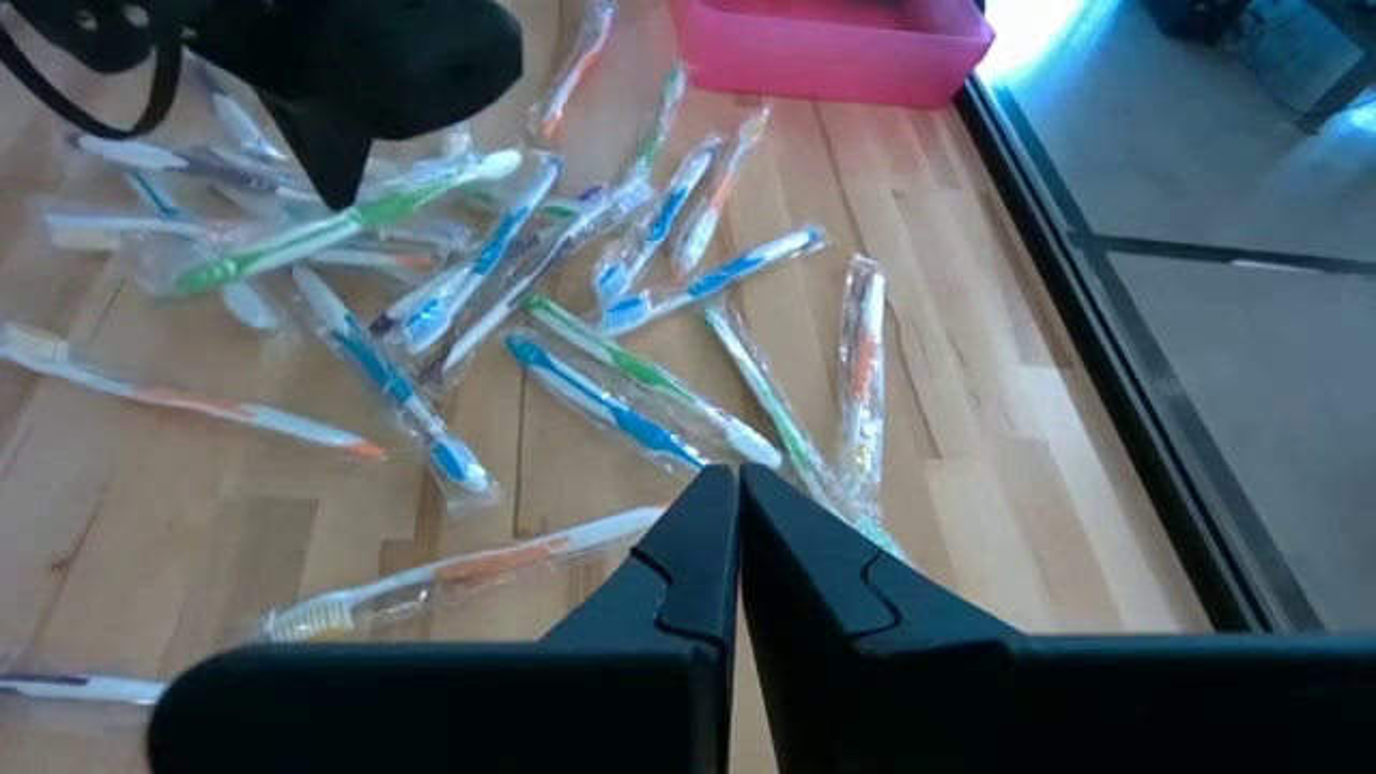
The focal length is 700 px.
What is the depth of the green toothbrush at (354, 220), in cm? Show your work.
Physical size ≈ 21.0 cm
Edge pixels: (175, 291), (521, 155)
Apparent size = √((521 − 175)² + (291 − 155)²) = 372 px
Depth = focal length × physical size / apparent size = 700 × 21.0 / 372 = 39.5 cm
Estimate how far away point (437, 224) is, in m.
0.416
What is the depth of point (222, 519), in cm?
30.4
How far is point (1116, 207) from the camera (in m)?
2.105
